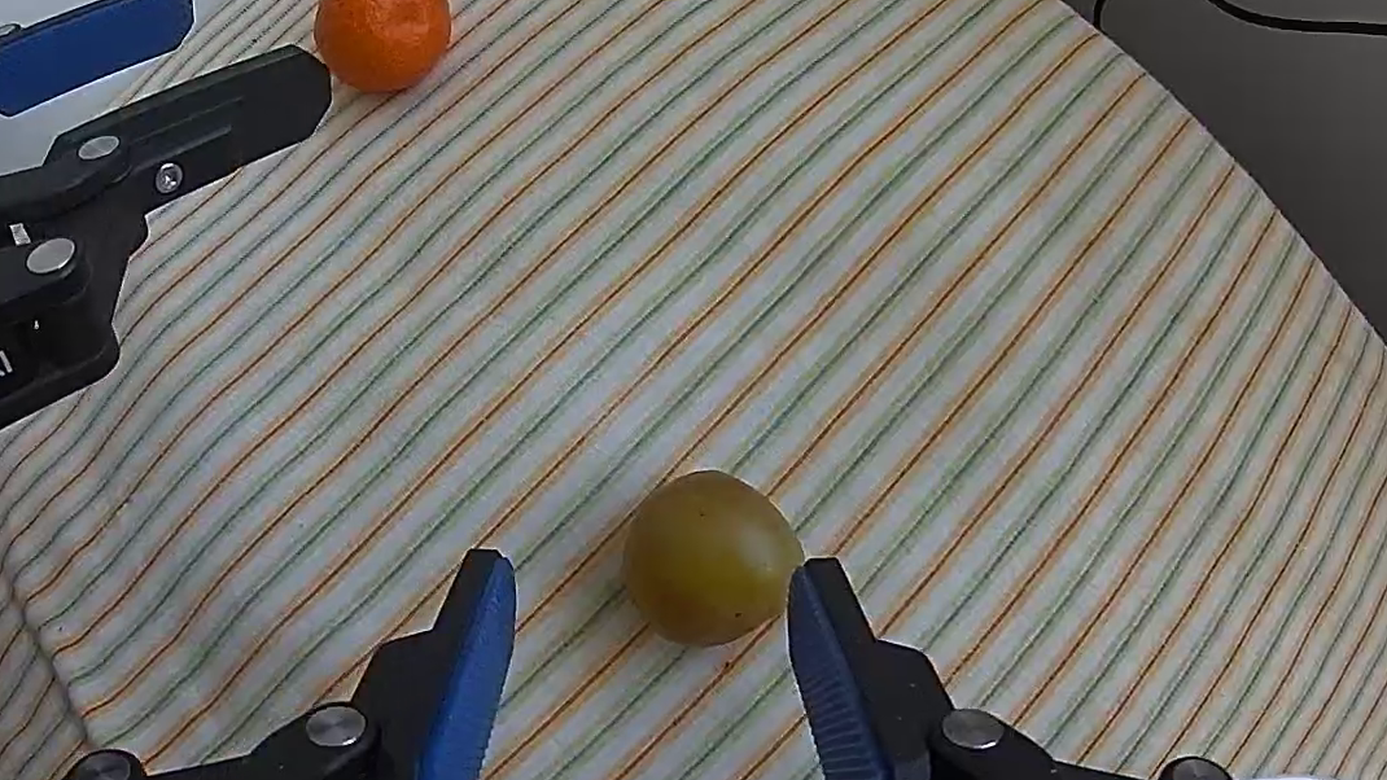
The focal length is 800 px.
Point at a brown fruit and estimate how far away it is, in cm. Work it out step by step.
Location: (713, 552)
Edges: (632, 600), (781, 516)
Size in pixels = sqrt((781 - 632)**2 + (600 - 516)**2) = 171 px
Actual size ~ 3.1 cm
Depth = focal length * actual size / size in pixels = 800 * 3.1 / 171 = 14.5 cm
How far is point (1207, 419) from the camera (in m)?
0.155
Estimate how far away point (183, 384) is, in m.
0.179
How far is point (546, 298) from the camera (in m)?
0.179
